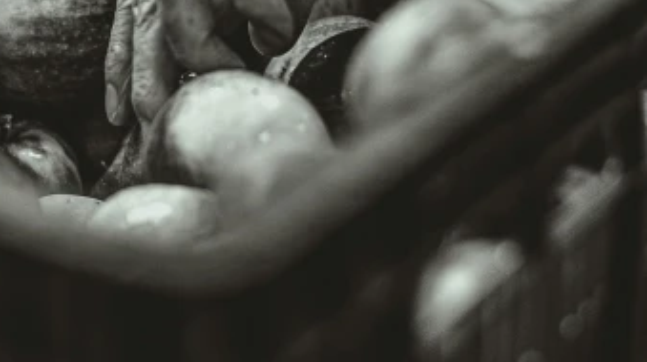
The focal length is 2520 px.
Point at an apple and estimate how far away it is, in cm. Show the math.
Pixel: (231, 132)
Endpoints: (146, 147), (319, 115)
Apparent span = √((319 - 146)² + (147 - 115)²) = 176 px
Physical span ≈ 6.6 cm
Depth = focal length × physical span / apparent span = 2520 × 6.6 / 176 = 94.5 cm
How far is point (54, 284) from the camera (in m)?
0.692
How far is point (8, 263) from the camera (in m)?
0.696
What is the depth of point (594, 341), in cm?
83.4
